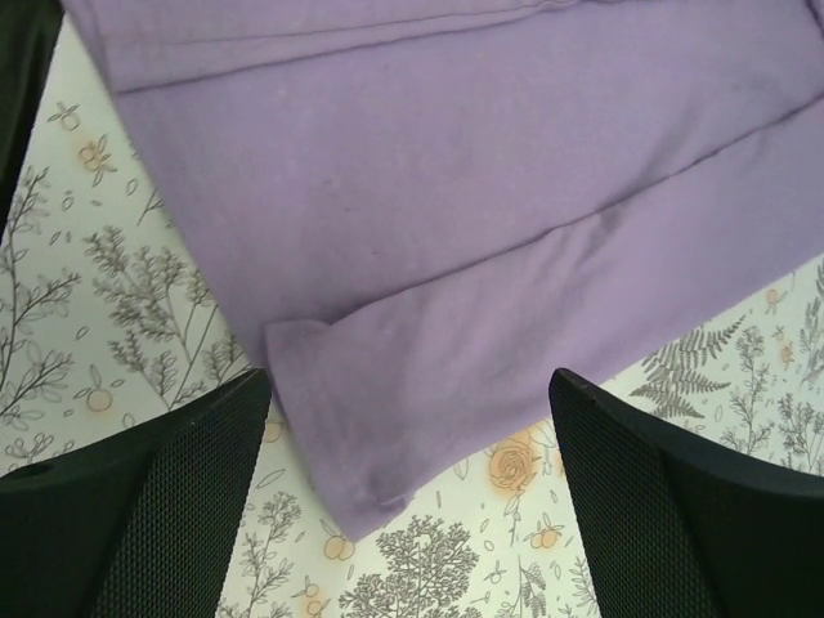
1. What's the z-distance of the purple cloth @ x=425, y=222 from the camera?
Close to 9.5 inches.
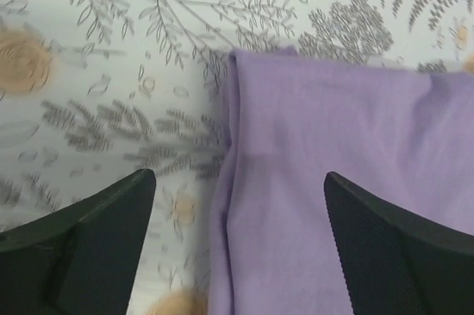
2. What's the z-distance of the purple cloth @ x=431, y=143 from the camera?
Close to 9.2 inches.
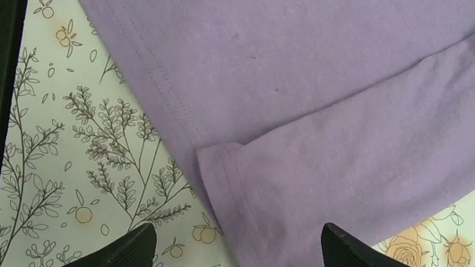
3. What's the z-distance of the folded-in sleeve @ x=367, y=164 from the camera?
Close to 8.5 inches.
